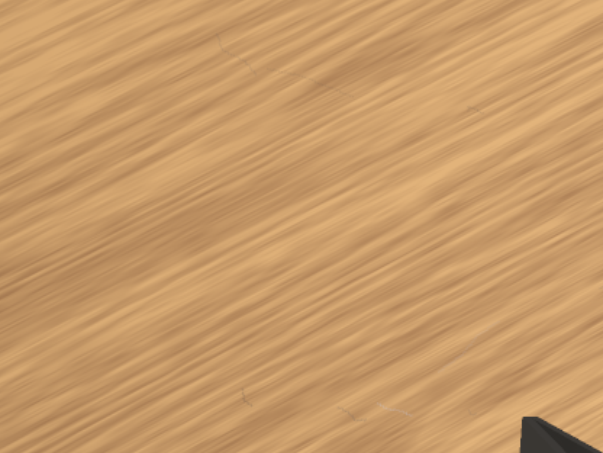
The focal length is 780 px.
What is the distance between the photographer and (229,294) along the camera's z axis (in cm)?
25.5

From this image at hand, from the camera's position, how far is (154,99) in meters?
0.24

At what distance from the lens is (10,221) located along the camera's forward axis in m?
0.24

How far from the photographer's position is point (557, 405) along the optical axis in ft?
0.92

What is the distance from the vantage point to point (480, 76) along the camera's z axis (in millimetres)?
261

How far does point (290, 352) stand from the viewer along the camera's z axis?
0.858ft

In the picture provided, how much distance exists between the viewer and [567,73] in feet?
0.87

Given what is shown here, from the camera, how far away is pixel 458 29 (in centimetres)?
25.8
